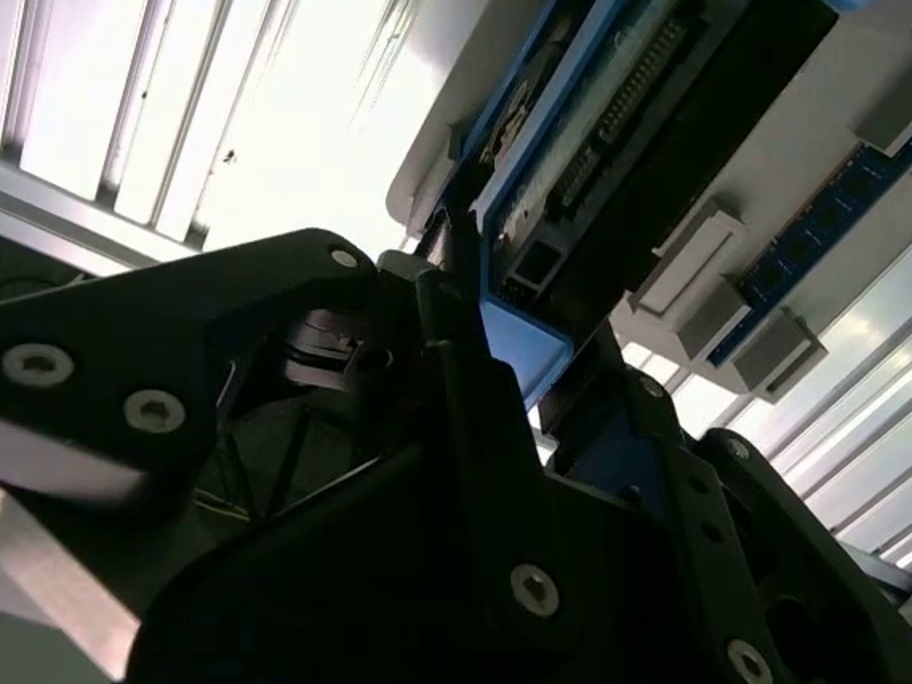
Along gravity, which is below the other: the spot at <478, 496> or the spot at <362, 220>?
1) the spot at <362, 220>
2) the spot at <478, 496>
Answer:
1
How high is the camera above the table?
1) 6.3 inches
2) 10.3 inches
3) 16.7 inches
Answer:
2
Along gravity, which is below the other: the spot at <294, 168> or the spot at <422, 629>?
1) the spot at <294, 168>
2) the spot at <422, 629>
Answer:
1
